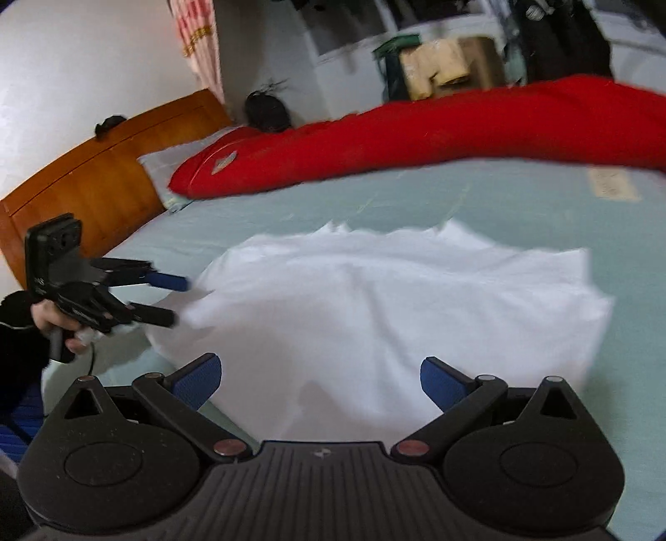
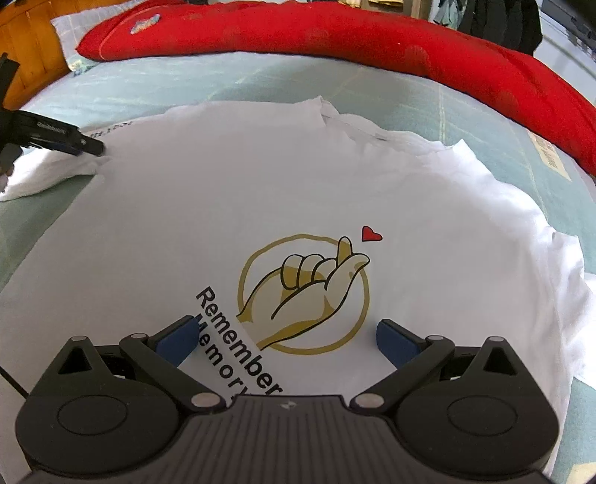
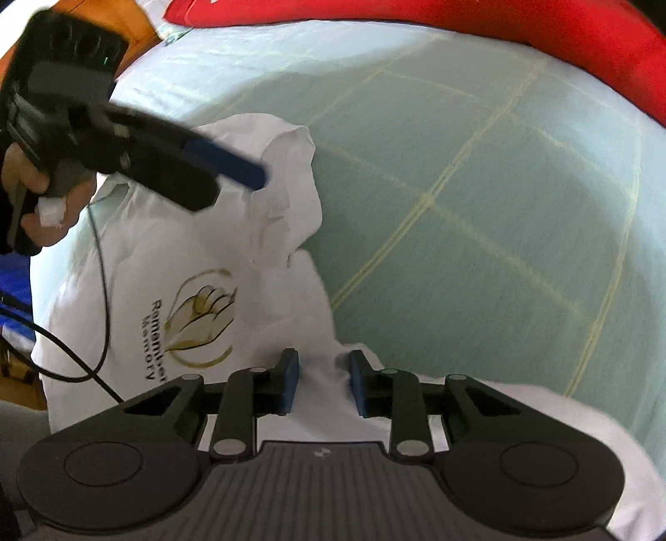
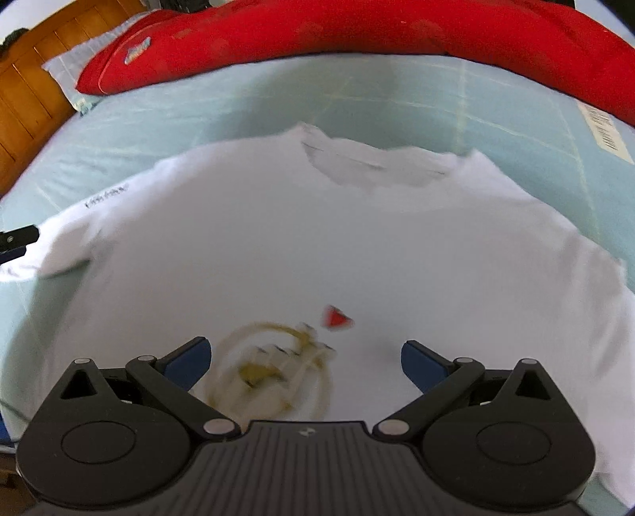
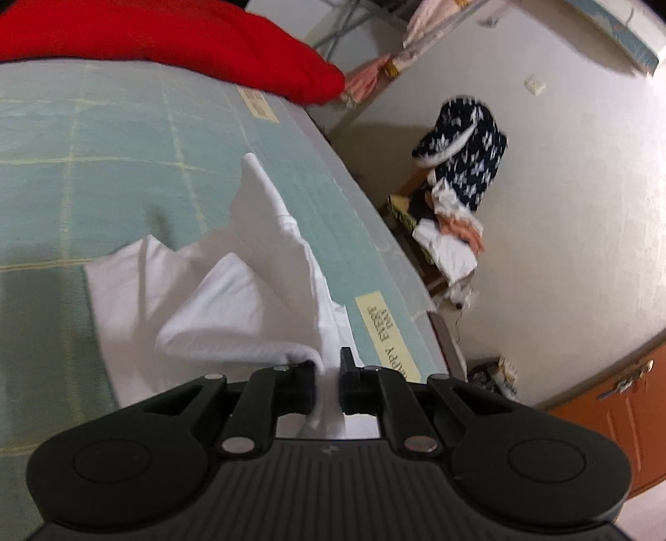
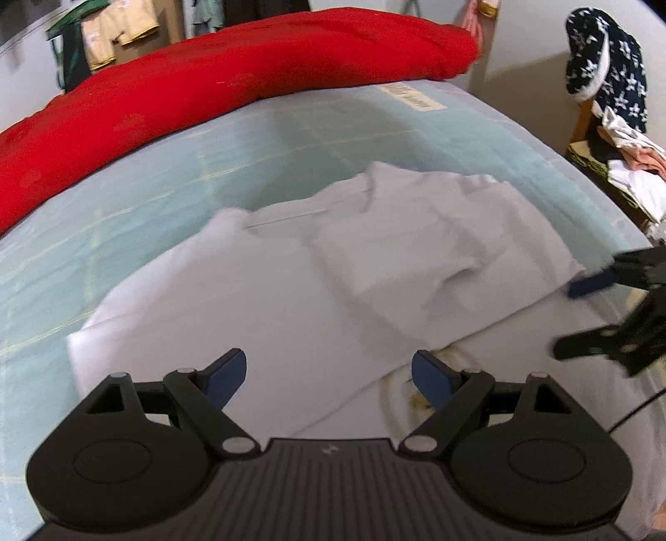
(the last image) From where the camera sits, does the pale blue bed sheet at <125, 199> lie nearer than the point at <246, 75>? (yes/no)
Yes.
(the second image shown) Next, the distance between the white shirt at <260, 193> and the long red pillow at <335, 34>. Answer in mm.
448
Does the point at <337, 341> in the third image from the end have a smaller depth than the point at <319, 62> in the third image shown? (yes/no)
Yes.
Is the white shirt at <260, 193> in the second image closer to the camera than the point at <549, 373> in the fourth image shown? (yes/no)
No.
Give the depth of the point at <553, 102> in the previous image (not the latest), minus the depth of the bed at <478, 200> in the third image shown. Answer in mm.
792
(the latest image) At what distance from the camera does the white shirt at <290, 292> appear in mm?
238
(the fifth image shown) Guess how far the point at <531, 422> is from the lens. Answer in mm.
64
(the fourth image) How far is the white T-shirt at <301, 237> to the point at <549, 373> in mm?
195
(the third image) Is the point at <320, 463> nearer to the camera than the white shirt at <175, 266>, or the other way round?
point at <320, 463>
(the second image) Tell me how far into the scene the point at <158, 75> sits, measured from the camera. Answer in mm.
447
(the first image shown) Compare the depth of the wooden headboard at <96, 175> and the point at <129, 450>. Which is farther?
wooden headboard at <96, 175>
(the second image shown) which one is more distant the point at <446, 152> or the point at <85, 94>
point at <85, 94>
